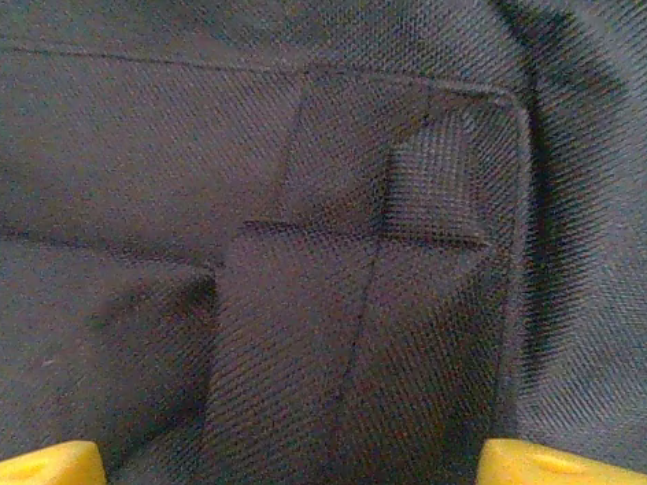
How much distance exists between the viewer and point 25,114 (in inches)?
4.71

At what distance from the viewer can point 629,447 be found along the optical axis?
0.107 meters

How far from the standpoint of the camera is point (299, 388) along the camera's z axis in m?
0.092

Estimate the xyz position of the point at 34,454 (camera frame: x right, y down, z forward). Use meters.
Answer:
(-0.046, 0.034, 0.081)

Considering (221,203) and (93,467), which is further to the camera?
(221,203)

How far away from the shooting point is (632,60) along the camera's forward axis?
95mm

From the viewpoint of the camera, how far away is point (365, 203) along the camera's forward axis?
10.4 centimetres

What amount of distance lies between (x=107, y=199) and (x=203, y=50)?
3.8cm

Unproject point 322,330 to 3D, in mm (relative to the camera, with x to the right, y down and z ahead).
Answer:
(0, 15, 94)

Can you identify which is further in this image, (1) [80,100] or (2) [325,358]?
(1) [80,100]

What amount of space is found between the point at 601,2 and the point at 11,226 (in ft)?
0.424

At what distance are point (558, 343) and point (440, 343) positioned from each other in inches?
0.96

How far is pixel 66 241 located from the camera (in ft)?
0.393

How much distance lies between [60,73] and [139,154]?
0.089 feet

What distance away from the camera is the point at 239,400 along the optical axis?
94 mm

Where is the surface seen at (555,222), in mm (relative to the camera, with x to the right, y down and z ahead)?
(42, -4, 102)

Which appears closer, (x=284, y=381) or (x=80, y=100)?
(x=284, y=381)

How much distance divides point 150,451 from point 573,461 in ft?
0.269

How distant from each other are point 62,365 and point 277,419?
5.1 centimetres

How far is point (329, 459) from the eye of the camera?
9.0 centimetres

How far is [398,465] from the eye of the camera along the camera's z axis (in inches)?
3.63
